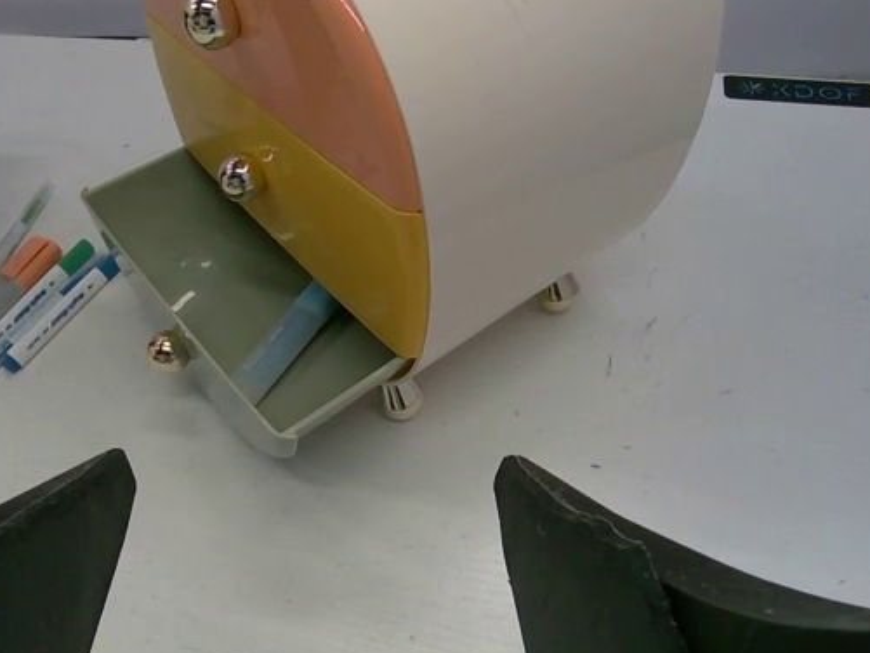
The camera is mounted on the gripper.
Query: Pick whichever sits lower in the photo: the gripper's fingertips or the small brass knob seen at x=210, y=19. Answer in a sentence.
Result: In the photo, the gripper's fingertips appear lower than the small brass knob seen at x=210, y=19.
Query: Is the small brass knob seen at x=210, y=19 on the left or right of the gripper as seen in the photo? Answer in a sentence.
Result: In the photo, the small brass knob seen at x=210, y=19 is found to the left of the gripper.
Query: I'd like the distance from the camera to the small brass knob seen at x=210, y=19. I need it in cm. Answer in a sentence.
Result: The scene depth at the small brass knob seen at x=210, y=19 is 25.6 cm.
